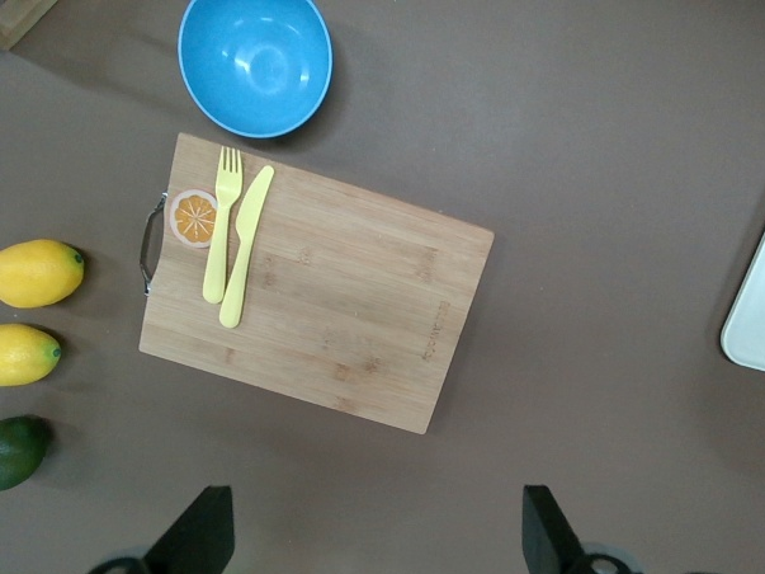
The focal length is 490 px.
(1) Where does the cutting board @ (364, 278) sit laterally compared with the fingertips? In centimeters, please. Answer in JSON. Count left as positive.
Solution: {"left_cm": 4}
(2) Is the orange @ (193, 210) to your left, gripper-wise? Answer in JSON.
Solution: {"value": true}
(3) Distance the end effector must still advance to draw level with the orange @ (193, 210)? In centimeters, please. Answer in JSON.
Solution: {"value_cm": 34}
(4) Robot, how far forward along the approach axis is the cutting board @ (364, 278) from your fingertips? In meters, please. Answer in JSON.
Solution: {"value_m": 0.36}
